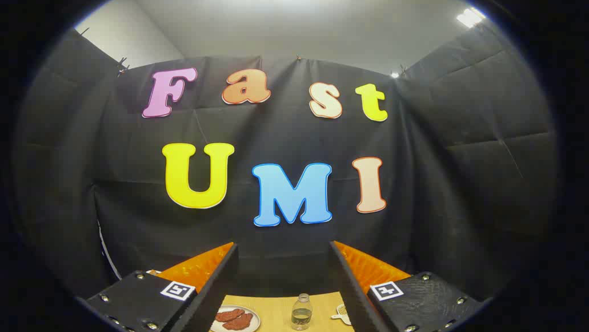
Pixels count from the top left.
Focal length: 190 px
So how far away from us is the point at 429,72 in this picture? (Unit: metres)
0.686 m
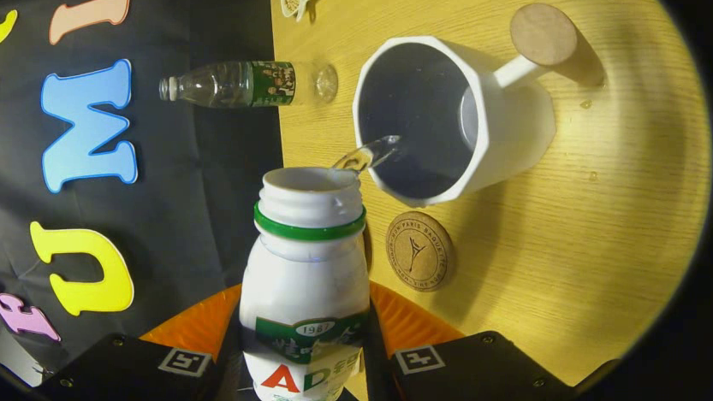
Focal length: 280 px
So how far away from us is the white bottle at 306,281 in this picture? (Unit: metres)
0.094 m
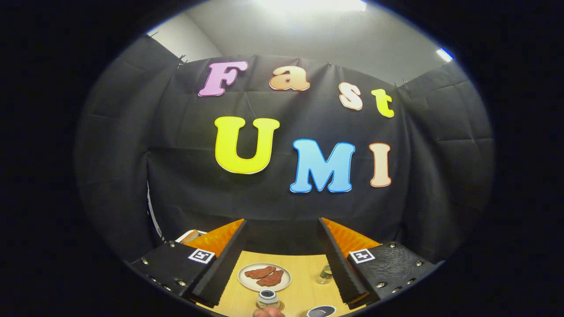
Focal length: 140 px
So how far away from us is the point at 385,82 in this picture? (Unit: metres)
0.796 m
